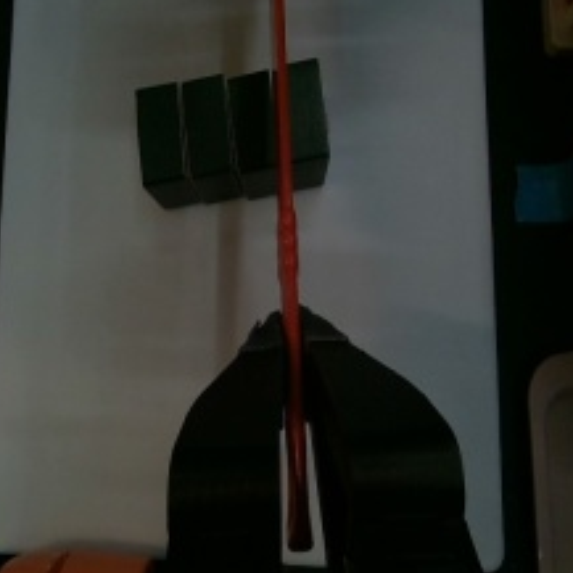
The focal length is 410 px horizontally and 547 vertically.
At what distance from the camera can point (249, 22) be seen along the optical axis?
236mm

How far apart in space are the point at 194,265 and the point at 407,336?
119 millimetres

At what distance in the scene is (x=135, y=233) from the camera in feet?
0.748

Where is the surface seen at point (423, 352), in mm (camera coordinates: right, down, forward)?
(72, 26, 220)

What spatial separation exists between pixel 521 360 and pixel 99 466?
227mm

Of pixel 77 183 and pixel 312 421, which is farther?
pixel 77 183

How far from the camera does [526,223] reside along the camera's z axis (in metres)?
0.224

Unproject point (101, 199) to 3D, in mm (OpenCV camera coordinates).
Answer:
(-105, -37, 230)

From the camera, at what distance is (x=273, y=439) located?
7.6 cm

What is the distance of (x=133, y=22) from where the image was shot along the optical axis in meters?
0.238

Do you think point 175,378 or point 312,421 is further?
point 175,378

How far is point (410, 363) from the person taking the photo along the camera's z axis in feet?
0.721

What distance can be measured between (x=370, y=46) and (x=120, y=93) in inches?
5.73

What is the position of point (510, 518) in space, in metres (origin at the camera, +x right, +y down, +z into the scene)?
(0.114, 0.088, 0.211)

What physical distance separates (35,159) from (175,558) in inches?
8.88

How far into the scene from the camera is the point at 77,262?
0.228 m

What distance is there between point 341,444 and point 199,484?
26mm

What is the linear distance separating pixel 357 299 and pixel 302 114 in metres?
0.079

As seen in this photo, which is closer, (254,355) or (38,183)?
(254,355)

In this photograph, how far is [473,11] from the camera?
0.234 metres

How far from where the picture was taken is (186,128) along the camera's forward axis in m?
0.188
